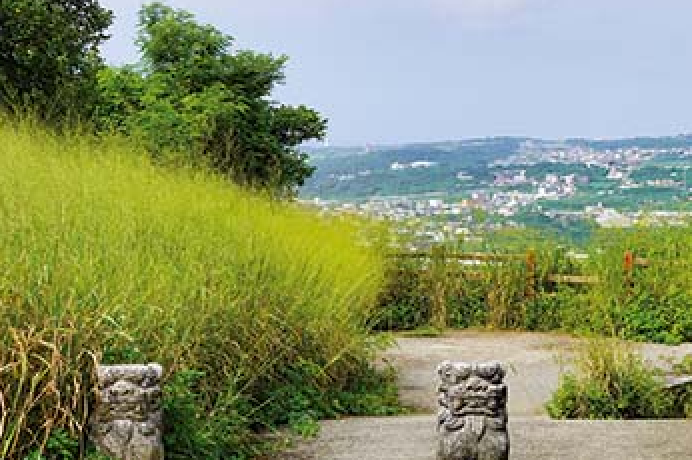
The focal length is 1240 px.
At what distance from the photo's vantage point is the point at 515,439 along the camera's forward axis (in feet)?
22.2

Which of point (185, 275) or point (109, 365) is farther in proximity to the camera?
point (185, 275)

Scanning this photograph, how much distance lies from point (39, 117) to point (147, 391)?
31.1 feet

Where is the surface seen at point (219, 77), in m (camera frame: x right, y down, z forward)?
(-1.82, -2.23, 18.52)

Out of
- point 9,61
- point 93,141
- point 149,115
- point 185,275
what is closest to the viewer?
point 185,275

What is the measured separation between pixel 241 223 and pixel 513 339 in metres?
4.80

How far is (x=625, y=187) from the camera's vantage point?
51.8ft

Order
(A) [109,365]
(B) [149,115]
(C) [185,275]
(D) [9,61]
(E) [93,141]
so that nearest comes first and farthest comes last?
1. (A) [109,365]
2. (C) [185,275]
3. (E) [93,141]
4. (D) [9,61]
5. (B) [149,115]

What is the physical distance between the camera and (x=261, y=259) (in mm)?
7958

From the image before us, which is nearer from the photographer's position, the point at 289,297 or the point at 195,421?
the point at 195,421

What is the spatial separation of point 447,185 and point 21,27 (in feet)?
20.1

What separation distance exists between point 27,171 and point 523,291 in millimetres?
7145

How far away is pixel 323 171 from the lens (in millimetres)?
20495

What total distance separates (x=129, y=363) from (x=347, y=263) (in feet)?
15.8

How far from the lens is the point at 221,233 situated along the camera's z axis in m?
8.00

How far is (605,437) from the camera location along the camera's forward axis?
6752 mm

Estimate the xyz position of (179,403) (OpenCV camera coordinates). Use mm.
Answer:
(-741, 780, 5763)

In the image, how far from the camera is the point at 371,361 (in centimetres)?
953

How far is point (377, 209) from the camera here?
14.5 metres

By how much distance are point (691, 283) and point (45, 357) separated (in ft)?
26.7

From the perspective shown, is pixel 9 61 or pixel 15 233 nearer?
pixel 15 233

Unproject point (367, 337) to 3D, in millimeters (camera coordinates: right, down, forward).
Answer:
(171, 840, 9803)

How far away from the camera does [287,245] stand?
8.89 meters
